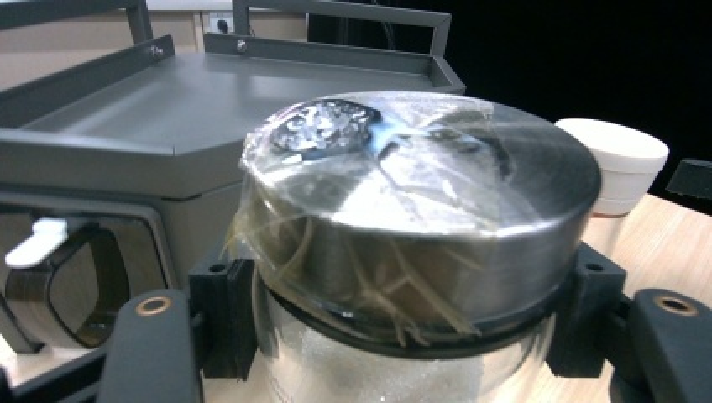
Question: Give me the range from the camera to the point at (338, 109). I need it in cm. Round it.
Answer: 9 centimetres

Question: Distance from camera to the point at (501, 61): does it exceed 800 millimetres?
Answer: yes

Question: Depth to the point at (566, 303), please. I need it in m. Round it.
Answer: 0.08 metres

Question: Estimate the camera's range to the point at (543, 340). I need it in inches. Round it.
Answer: 3 inches

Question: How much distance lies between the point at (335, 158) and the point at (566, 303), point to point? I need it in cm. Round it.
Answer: 6 centimetres

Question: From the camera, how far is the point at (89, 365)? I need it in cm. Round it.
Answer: 7 centimetres

